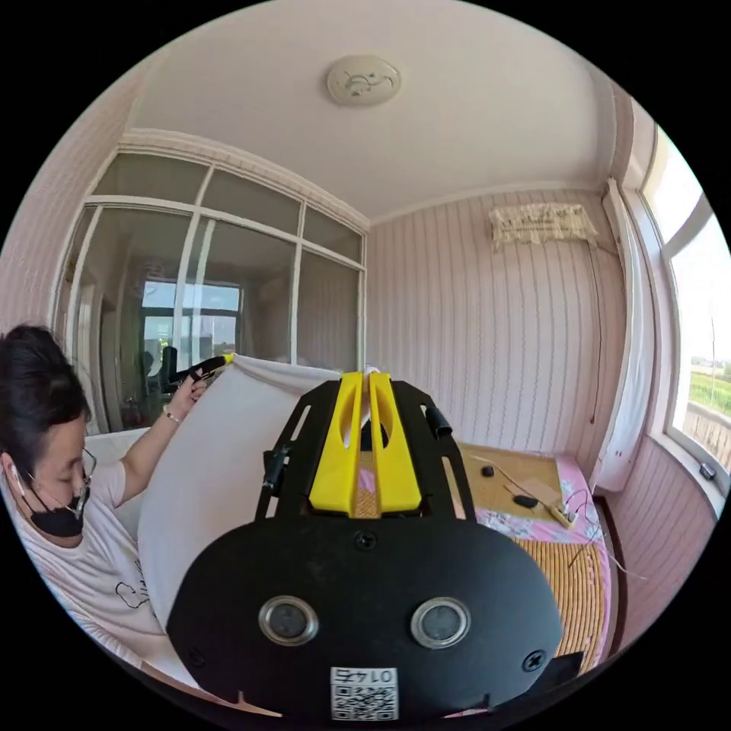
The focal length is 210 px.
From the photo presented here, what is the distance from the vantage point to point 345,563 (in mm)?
38

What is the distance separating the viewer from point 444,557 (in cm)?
3.8
